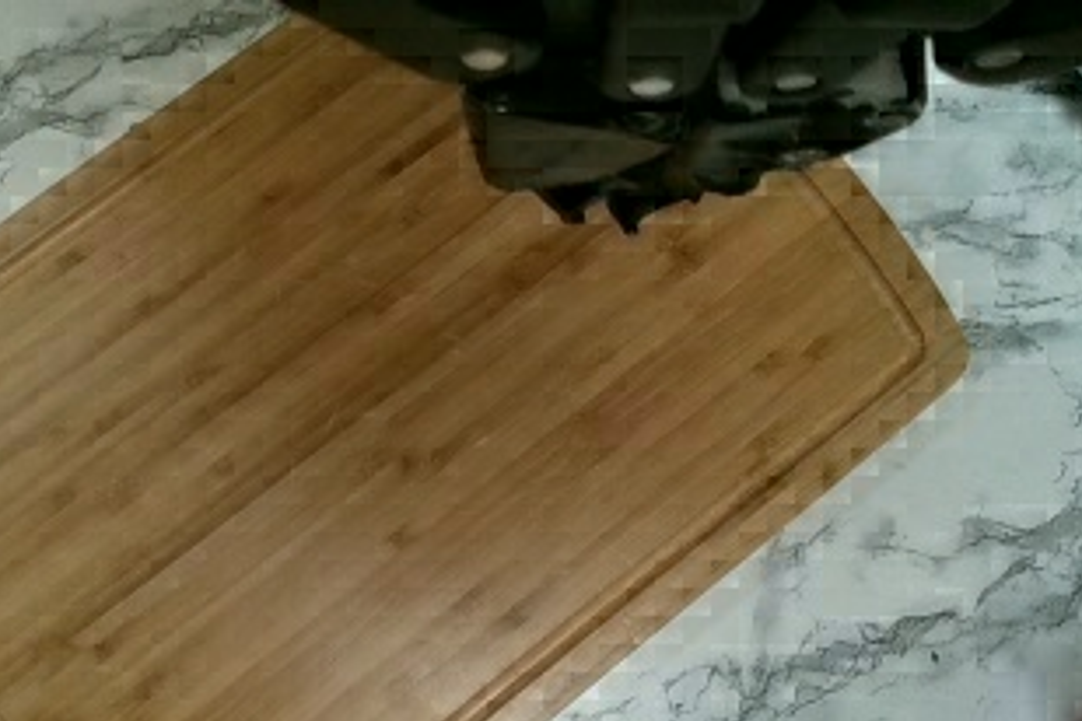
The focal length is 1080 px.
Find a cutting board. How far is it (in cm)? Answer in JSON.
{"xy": [383, 456], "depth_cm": 42.7}
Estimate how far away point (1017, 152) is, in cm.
46.5
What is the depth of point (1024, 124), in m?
0.468
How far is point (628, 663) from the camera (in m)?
0.423
